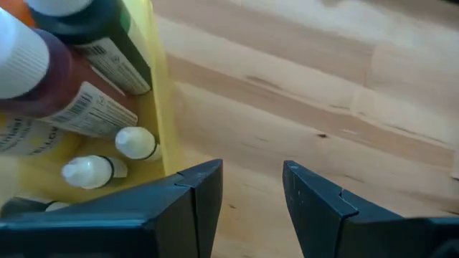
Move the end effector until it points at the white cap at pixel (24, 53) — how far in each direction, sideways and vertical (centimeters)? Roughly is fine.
9 centimeters to the left and 5 centimeters up.
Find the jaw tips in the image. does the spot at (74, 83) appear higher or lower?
Higher.
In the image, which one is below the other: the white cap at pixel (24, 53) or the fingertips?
The fingertips.
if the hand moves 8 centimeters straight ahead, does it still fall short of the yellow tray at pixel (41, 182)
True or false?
False.
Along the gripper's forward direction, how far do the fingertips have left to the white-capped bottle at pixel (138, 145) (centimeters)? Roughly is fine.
Around 3 centimeters.
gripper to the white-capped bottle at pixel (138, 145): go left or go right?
Left.
